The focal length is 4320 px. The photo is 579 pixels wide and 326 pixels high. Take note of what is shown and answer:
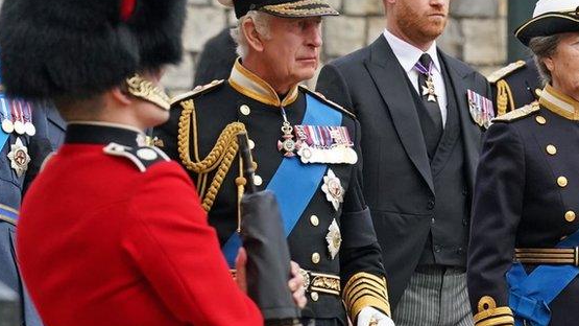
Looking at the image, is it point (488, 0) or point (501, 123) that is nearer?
point (501, 123)

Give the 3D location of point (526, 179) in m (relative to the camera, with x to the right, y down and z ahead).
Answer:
(0.74, 0.05, 13.51)

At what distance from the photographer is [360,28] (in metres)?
26.1

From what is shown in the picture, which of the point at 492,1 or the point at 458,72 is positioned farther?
the point at 492,1

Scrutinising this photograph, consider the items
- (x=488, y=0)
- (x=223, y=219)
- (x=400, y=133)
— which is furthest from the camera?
(x=488, y=0)

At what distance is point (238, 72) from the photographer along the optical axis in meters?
13.0

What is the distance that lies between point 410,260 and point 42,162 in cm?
194

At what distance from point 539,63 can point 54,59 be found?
4.80 meters

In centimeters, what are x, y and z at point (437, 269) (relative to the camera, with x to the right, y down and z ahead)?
(51, 37, 1500)

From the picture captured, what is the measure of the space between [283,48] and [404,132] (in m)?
2.21

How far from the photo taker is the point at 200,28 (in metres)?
24.9

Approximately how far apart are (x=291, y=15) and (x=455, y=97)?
283cm

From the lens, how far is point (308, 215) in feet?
41.7

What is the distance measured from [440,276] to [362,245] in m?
2.04

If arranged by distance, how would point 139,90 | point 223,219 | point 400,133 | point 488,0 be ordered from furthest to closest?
1. point 488,0
2. point 400,133
3. point 223,219
4. point 139,90

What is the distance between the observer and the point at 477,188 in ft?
44.5

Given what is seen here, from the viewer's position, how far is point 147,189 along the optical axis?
9208 millimetres

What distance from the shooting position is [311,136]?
42.4 feet

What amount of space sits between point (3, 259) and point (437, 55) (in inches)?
133

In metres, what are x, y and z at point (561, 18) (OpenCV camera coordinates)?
(0.86, -0.46, 13.74)

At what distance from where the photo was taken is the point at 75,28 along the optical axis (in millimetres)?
9605

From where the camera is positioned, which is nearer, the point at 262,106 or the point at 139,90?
the point at 139,90

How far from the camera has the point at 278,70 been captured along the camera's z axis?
12837mm
